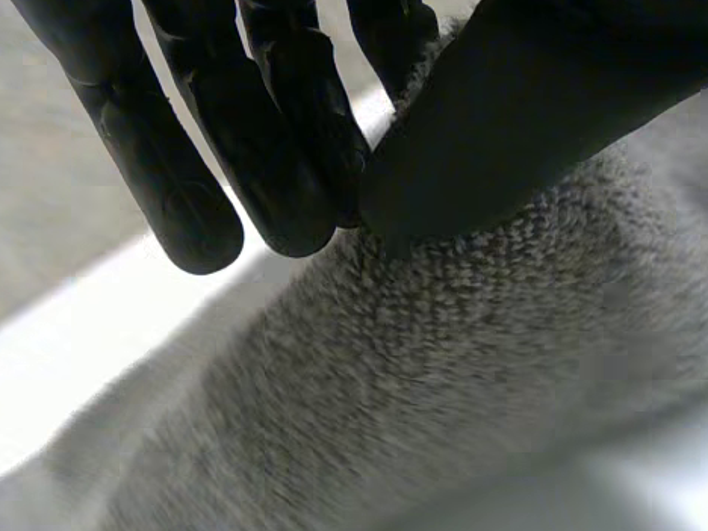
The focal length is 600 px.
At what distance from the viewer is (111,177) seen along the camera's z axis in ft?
2.345

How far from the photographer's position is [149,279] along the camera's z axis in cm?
57.4

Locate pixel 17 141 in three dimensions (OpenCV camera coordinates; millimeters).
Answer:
(-381, -141, 673)

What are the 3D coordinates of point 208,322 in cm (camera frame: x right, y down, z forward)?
(-8.5, 3.4, 34.9)

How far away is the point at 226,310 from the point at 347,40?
19.90 inches

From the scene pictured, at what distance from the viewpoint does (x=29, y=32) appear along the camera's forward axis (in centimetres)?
64.5

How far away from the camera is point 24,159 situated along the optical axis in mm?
681

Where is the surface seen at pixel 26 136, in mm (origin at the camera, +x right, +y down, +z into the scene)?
(-371, -146, 674)

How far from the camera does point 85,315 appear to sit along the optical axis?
0.580m

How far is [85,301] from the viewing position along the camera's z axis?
62.3cm

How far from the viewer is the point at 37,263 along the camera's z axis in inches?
28.32

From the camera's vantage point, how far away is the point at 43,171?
69.0 centimetres

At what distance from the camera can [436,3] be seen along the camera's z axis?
769 millimetres
